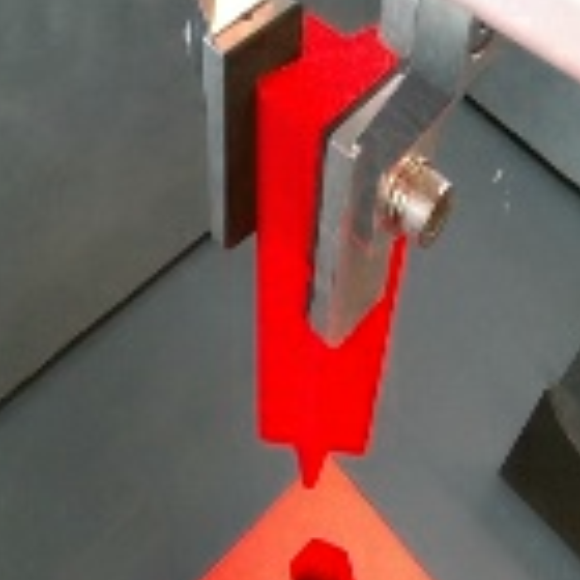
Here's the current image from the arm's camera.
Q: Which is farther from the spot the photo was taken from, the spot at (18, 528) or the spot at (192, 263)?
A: spot at (192, 263)
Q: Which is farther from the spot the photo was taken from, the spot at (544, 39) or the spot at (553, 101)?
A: spot at (553, 101)
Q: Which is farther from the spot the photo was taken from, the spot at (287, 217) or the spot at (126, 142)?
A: spot at (126, 142)
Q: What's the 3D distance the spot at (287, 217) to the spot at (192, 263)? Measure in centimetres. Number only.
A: 36
